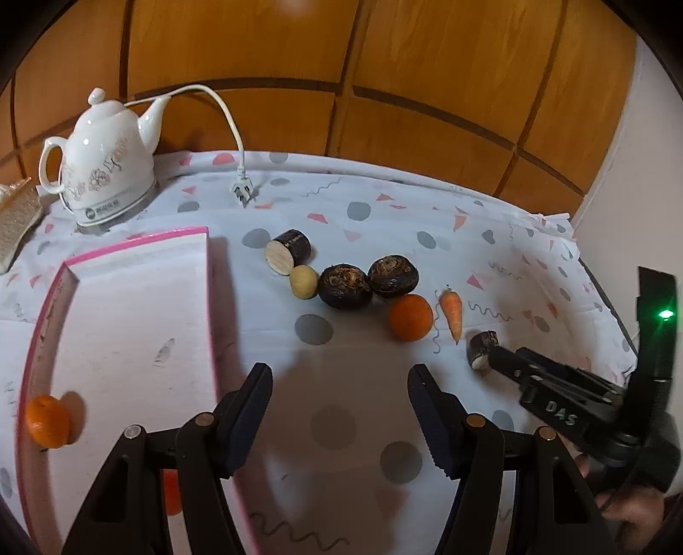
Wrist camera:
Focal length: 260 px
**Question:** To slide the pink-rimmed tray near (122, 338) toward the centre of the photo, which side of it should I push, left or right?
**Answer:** left

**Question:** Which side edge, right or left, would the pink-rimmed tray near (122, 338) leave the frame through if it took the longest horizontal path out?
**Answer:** right

